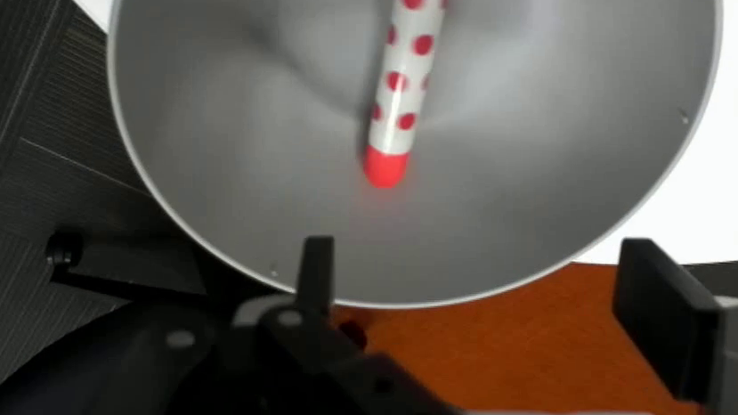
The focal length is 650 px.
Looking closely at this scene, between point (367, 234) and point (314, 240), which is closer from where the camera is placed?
point (314, 240)

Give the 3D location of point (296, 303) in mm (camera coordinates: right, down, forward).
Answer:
(-14, 19, 127)

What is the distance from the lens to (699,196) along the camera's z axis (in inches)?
12.52

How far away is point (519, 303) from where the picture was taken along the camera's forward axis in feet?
3.923

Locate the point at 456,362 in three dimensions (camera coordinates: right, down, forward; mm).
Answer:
(169, 302, 1279)

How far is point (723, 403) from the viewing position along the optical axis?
0.091 meters

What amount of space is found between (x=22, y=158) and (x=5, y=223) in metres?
0.176

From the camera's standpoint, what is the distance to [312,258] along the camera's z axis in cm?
14.7

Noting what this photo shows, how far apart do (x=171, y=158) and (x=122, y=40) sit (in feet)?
0.129

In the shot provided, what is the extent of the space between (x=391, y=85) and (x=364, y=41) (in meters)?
0.025

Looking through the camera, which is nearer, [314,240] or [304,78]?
[314,240]

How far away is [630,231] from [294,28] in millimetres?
200

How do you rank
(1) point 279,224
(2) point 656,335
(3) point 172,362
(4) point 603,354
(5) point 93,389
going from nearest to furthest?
(3) point 172,362
(2) point 656,335
(1) point 279,224
(5) point 93,389
(4) point 603,354

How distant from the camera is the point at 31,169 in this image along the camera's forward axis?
1.178 metres

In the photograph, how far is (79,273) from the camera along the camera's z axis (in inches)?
49.53

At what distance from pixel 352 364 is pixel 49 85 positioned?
1128 mm

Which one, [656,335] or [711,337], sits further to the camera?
[656,335]

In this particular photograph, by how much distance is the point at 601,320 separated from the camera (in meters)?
1.231

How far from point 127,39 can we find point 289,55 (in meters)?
0.088

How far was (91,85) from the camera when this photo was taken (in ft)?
3.518

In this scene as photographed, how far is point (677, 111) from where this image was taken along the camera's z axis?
20.9 centimetres

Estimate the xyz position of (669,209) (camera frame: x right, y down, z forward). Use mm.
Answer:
(147, 1, 323)

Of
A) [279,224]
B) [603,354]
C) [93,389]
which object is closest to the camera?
[279,224]
